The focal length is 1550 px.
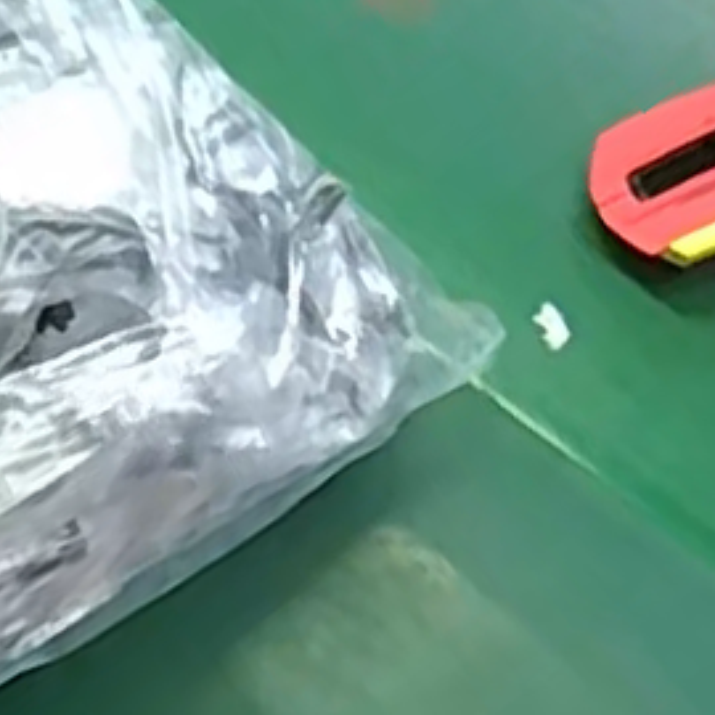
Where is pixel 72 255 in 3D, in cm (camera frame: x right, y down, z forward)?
(-6.5, -2.3, 35.1)

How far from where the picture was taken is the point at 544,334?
48.7 centimetres

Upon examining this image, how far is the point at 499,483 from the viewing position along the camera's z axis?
18.12 inches

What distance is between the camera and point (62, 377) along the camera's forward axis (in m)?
0.342

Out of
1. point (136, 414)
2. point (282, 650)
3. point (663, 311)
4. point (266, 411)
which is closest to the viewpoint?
point (136, 414)

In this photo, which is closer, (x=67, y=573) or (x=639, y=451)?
(x=67, y=573)

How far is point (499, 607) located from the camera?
0.443 m

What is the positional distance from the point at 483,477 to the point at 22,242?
0.565 ft

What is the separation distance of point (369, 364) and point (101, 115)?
0.320ft

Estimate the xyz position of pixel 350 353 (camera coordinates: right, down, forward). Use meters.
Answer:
(-0.002, -0.001, 0.406)

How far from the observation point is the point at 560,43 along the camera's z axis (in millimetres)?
541

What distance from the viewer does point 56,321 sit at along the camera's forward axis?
35.2 cm

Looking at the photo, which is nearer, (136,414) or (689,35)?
(136,414)

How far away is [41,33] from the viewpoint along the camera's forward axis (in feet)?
1.249

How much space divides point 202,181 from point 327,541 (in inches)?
4.76

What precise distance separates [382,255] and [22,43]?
0.111 m

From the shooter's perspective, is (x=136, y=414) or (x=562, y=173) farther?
(x=562, y=173)

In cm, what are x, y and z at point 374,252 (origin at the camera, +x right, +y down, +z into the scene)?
(0.5, -2.8, 41.5)

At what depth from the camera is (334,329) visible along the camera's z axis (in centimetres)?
40.3

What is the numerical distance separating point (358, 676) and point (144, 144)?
16.0 centimetres

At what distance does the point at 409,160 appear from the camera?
52.4 cm

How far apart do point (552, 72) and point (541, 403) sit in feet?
0.418

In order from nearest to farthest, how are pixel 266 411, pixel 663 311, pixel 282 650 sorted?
pixel 266 411 < pixel 282 650 < pixel 663 311
